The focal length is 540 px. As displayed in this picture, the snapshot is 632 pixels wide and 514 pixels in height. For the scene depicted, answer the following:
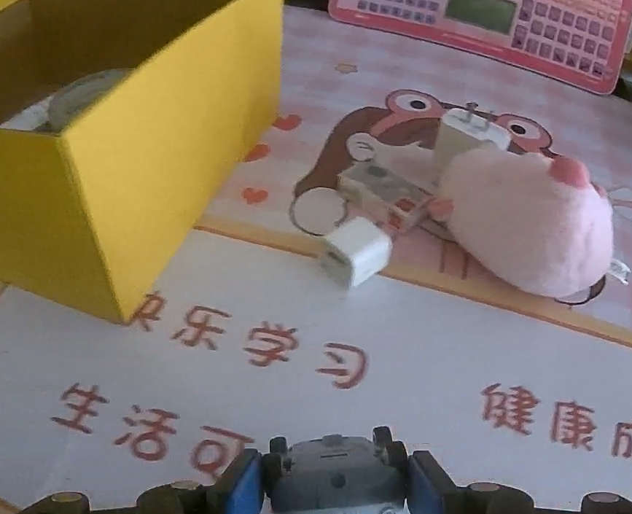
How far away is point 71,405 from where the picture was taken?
0.239 m

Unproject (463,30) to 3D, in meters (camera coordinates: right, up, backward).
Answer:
(0.151, 0.243, -0.525)

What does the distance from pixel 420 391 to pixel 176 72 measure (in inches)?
7.74

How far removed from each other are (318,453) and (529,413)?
0.518 feet

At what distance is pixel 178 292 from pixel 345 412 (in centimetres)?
11.2

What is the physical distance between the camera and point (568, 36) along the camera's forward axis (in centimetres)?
49.4

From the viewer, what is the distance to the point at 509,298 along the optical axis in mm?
300

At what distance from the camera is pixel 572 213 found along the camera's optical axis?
9.65 inches

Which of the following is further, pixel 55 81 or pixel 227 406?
pixel 55 81

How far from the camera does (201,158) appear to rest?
0.310m

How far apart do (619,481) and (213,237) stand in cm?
26.2

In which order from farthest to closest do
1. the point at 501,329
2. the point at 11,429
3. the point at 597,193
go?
the point at 501,329 > the point at 597,193 > the point at 11,429

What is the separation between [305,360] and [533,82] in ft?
1.319

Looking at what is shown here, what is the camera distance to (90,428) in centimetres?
23.2

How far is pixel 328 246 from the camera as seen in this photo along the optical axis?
289 mm

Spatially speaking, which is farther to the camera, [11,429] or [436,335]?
[436,335]

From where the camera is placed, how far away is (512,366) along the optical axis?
0.268 metres

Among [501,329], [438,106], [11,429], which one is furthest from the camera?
[438,106]

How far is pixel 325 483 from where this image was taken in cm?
12.6

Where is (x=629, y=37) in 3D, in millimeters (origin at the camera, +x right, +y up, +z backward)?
(327, 247, -478)

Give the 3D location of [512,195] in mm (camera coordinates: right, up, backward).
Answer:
(100, 34, -267)

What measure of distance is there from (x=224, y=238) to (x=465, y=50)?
36.6 cm

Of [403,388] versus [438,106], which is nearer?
[403,388]
